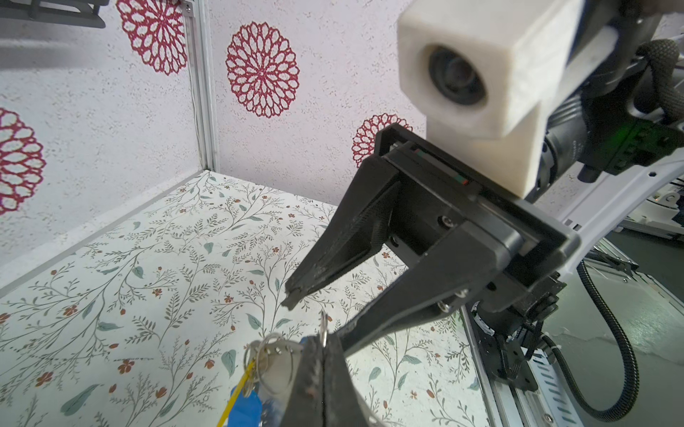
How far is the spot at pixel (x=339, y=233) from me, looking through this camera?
roughly 12.0 cm
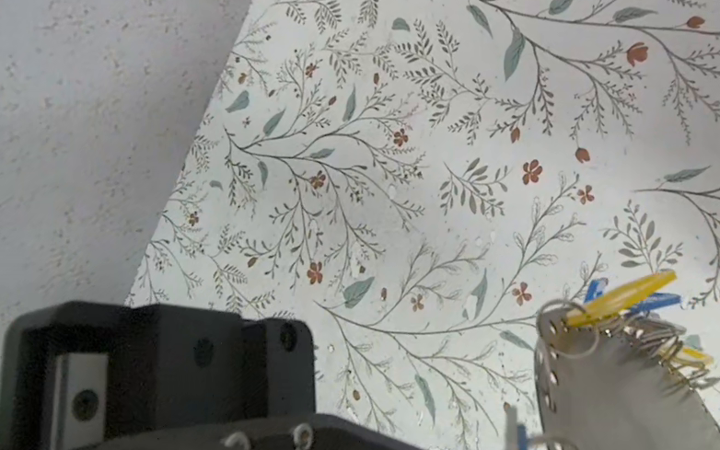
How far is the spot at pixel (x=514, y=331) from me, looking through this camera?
roughly 40.5 cm
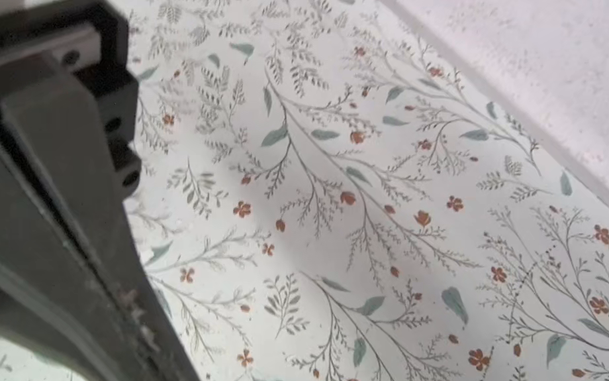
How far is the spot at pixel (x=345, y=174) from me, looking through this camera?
roughly 45.9 cm
